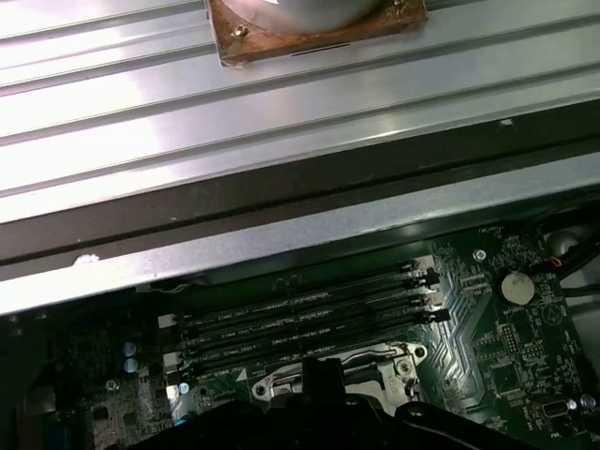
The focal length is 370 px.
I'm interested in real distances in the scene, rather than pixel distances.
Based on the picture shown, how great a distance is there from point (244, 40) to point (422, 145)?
0.772ft

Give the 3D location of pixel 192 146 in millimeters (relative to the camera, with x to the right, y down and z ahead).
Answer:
(-75, -59, 261)

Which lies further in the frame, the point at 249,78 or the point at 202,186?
the point at 249,78

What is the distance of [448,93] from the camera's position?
27.1 cm

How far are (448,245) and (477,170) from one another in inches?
6.31

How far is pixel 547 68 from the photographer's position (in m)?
0.28

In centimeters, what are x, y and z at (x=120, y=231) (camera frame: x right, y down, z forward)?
(-3.6, 0.0, 7.6)

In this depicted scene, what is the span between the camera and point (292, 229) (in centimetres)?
7.7

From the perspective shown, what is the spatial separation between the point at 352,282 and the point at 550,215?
14.3cm

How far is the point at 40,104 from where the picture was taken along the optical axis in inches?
10.46

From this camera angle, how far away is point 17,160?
0.830 feet

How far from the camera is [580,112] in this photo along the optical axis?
0.08 meters

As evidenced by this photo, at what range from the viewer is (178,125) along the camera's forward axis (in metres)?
0.27

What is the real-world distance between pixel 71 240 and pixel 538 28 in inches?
13.74

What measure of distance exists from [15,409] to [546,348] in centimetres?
28.9

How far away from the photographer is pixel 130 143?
26.0 cm

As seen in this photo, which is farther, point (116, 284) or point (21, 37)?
point (21, 37)

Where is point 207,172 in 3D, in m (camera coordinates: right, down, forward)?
(-0.063, -0.040, 0.259)

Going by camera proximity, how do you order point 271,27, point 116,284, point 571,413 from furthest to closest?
point 271,27
point 571,413
point 116,284

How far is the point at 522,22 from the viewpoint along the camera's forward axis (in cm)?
28.4

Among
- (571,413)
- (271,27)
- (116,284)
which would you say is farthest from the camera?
(271,27)

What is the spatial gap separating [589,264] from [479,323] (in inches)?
3.75

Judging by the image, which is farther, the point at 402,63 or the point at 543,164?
the point at 402,63
